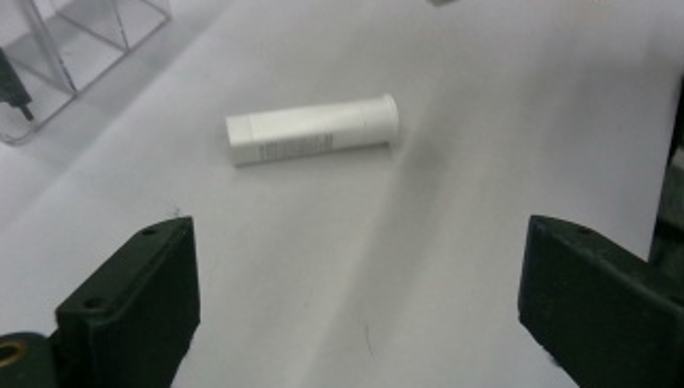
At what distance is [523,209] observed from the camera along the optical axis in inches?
10.13

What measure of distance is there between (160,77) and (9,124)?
8.2 centimetres

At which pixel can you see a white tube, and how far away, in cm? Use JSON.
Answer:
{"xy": [312, 128], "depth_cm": 23.8}

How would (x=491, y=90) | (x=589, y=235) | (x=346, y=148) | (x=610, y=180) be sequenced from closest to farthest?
1. (x=589, y=235)
2. (x=346, y=148)
3. (x=610, y=180)
4. (x=491, y=90)

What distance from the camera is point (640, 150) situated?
294mm

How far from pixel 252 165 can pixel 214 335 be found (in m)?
0.092

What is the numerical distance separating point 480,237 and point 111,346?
0.209 m

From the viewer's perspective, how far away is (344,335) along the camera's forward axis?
206 mm

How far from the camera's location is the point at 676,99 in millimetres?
325

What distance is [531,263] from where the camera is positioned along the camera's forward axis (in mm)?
98

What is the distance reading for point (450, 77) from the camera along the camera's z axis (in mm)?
303

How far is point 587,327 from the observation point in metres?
0.083

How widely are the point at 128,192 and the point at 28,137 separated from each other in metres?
0.064

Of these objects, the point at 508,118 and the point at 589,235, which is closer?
the point at 589,235

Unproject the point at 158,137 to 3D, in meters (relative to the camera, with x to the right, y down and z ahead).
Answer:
(-0.099, -0.030, 0.246)

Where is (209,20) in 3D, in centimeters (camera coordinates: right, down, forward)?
(-8.5, -11.2, 29.9)

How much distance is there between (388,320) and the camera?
213mm

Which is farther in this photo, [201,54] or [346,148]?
[201,54]
